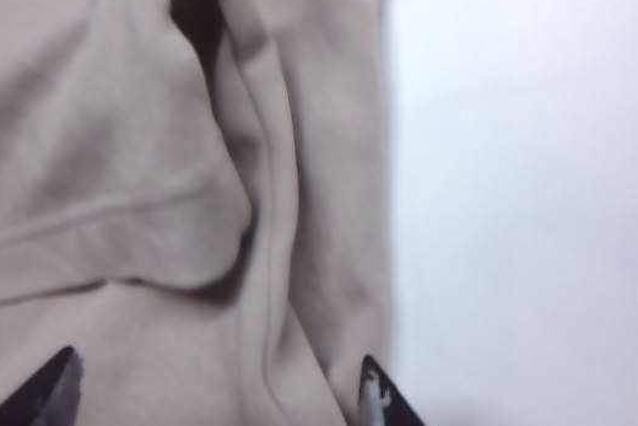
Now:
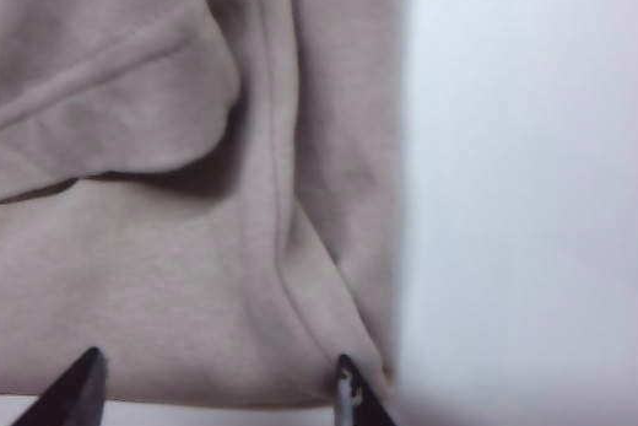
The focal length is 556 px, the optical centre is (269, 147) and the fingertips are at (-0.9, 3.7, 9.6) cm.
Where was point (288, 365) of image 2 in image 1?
out of view
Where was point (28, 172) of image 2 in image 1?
[65, 272]
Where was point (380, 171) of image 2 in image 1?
[373, 290]
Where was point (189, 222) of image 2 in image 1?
[201, 326]
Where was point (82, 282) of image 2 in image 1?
[105, 374]
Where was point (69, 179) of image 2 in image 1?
[100, 280]
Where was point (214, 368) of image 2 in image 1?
out of view
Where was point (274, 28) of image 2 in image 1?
[279, 167]
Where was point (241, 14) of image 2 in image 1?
[253, 152]
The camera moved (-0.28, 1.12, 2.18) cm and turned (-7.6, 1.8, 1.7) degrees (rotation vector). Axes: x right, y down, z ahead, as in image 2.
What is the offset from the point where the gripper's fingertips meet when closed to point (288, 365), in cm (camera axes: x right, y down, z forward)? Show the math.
Match in image 1: out of view, so can't triangulate
Estimated depth ~ 10.9 cm
Right of the camera = (x - centre x) * depth / focal length = (288 - 269) * 10.9 / 556 = 0.4 cm
Down from the camera = (y - centre y) * depth / focal length = (365 - 147) * 10.9 / 556 = 4.3 cm
From the fingertips = (right, down, depth) - fingertips = (0.4, 4.3, 10.9) - (-0.9, 3.7, 9.6) = (1.3, 0.6, 1.3) cm
Between the fingers? maybe
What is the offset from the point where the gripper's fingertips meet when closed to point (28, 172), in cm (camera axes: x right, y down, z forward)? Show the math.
Match in image 1: (65, 272)
Lens distortion: small
With the camera's turn undone = (65, 272) rotated by (7.6, -1.8, -1.7) degrees = (52, 203)
Shift in y = 203 - 172 = 31 px
Pixels from centre = 203 - 147 = 56 px
Depth = (focal length * move down - pixels from centre * move ahead) / shift = (556 * 1.12 - 56 * 2.18) / 31 = (622.72 - 122.08) / 31 = 500.64 / 31 = 16.1 cm
Right of the camera = (x - centre x) * depth / focal length = (28 - 269) * 16.1 / 556 = -7.0 cm
Down from the camera = (y - centre y) * depth / focal length = (172 - 147) * 16.1 / 556 = 0.7 cm
From the fingertips = (right, down, depth) - fingertips = (-7.0, 0.7, 16.1) - (-0.9, 3.7, 9.6) = (-6.1, -3.0, 6.5) cm
Between the fingers? no
